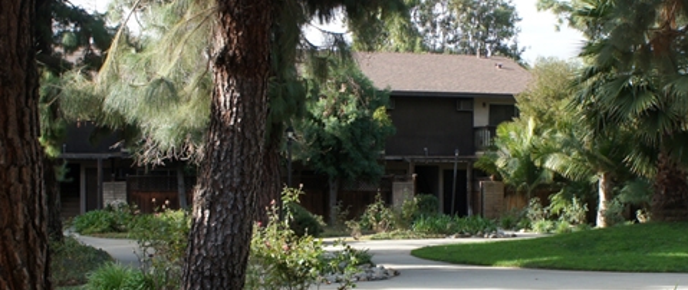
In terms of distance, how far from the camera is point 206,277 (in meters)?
8.07

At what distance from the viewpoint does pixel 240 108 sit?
26.8 ft

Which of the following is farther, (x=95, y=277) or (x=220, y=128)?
(x=95, y=277)

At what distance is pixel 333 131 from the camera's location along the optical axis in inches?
1280

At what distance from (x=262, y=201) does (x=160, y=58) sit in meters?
8.52

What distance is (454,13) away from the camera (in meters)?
57.5

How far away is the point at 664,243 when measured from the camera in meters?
20.2

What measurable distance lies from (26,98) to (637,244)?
16838 millimetres

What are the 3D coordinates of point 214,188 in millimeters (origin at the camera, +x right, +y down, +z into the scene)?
(-1012, 348, 8105)

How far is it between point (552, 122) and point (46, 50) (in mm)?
15524

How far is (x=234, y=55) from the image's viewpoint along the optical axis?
822cm

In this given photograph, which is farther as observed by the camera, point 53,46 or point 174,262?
point 53,46

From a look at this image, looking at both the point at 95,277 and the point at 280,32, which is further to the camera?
the point at 280,32

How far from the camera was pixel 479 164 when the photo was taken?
33511mm

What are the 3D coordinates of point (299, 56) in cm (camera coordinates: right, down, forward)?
(-72, -145, 1669)

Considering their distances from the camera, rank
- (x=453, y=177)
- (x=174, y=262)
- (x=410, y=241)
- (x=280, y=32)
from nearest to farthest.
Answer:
(x=174, y=262) → (x=280, y=32) → (x=410, y=241) → (x=453, y=177)

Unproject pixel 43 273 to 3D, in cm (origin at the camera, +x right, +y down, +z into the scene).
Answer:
(-159, 69, 556)

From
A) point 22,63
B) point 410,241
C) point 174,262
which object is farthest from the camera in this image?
point 410,241

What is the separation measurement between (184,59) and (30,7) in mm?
3462

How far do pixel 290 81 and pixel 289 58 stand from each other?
1.34m

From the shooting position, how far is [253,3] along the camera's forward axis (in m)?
8.27

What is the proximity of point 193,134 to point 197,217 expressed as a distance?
7026 mm

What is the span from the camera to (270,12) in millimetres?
8486
